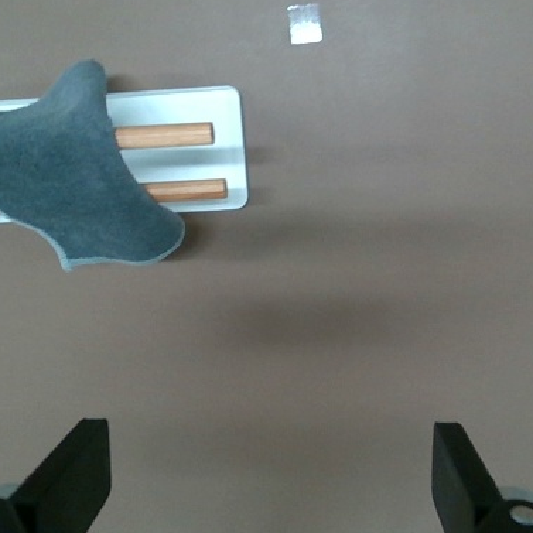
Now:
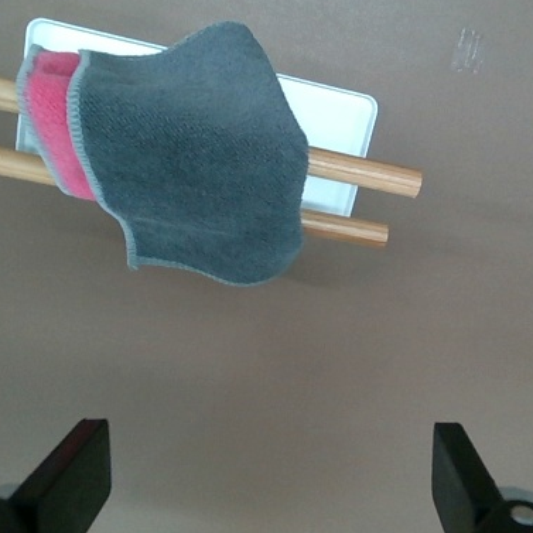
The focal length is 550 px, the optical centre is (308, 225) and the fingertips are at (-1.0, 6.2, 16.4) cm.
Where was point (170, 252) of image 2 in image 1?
[87, 249]
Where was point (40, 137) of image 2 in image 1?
out of view
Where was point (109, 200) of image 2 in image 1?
[3, 210]
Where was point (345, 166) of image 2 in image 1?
[147, 133]
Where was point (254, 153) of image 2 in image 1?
[69, 141]
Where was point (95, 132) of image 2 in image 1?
out of view
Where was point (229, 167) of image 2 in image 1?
[58, 158]
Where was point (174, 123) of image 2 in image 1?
[9, 136]
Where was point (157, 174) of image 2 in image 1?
[19, 178]
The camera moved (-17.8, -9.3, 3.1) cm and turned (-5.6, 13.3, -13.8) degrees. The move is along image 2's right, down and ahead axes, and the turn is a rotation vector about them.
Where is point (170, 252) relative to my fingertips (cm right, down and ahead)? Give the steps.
In image 1: (87, 249)
Lens distortion: small
Without the rotation = (87, 249) rotated by (5.6, -13.3, 13.8) degrees = (-73, 117)
Shift in x = -73 - 170 = -243 px
Pixels from centre = -73 - 308 = -381 px
Depth = (focal length * move right - pixels from centre * move ahead) / shift = (550 * (-17.8) - (-381) * 3.1) / (-243) = (-9790 - (-1181.1)) / (-243) = -8608.9 / (-243) = 35.4 cm
Right of the camera = (x - centre x) * depth / focal length = (170 - 308) * 35.4 / 550 = -8.9 cm
Down from the camera = (y - centre y) * depth / focal length = (252 - 225) * 35.4 / 550 = 1.7 cm
From the fingertips = (right, down, depth) - fingertips = (-8.9, 1.7, 35.4) - (-1.0, 6.2, 16.4) = (-7.9, -4.5, 19.0) cm
Between the fingers? no
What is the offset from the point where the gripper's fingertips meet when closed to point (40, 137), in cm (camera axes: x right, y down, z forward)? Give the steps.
In image 1: out of view, so can't triangulate
Depth by eye: about 25.9 cm
Right of the camera = (x - centre x) * depth / focal length = (40 - 308) * 25.9 / 550 = -12.6 cm
Down from the camera = (y - centre y) * depth / focal length = (137 - 225) * 25.9 / 550 = -4.1 cm
From the fingertips = (right, down, depth) - fingertips = (-12.6, -4.1, 25.9) - (-1.0, 6.2, 16.4) = (-11.6, -10.3, 9.5) cm
Between the fingers? no
